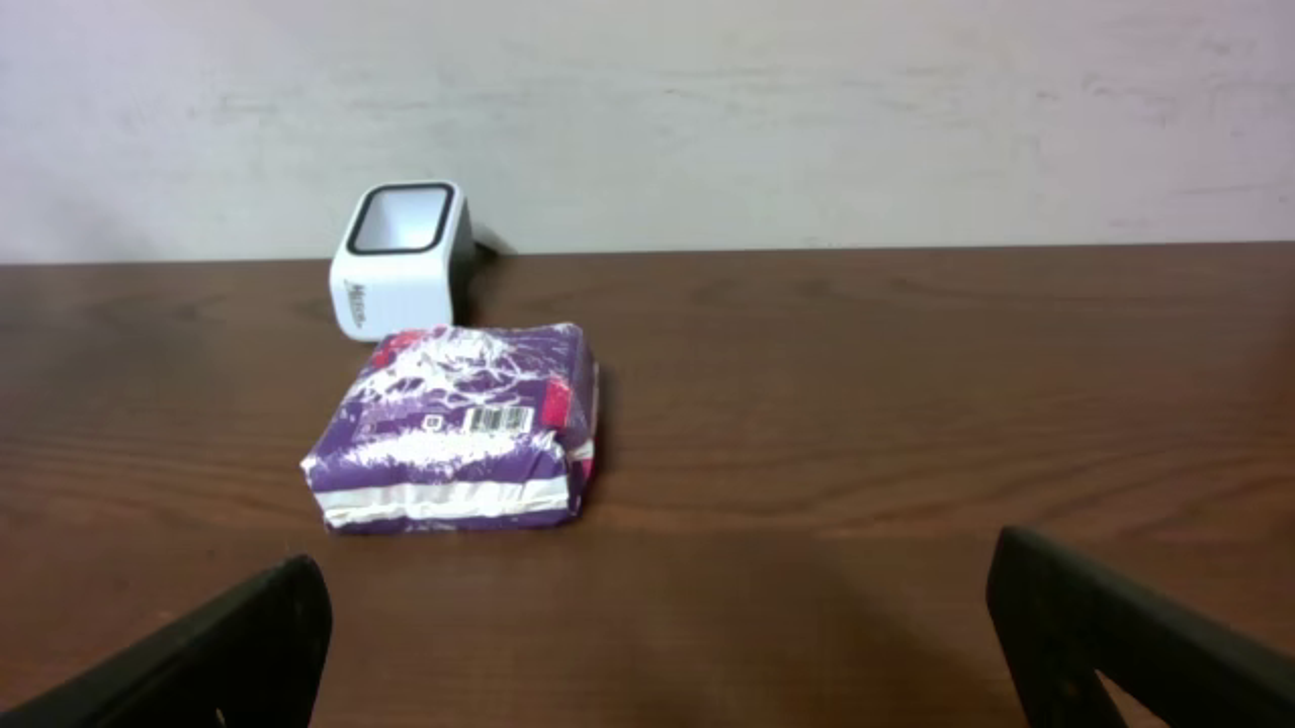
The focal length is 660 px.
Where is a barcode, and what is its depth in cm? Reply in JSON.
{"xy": [488, 421], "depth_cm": 30.9}
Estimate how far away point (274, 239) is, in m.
0.64
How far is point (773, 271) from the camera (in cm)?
56.9
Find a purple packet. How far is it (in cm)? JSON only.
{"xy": [452, 451], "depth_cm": 30.0}
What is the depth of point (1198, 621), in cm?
6.5
